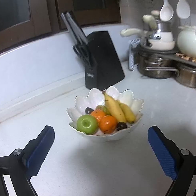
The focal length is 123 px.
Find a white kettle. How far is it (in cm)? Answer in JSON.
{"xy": [193, 42], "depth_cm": 34.3}
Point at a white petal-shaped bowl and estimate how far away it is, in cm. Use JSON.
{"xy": [80, 102], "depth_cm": 35.8}
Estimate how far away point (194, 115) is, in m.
0.302
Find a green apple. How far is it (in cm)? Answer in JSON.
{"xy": [87, 123], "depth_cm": 27.1}
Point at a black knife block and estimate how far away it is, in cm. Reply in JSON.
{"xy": [102, 59], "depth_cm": 43.4}
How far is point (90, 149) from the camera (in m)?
0.271
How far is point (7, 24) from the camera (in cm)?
30.8
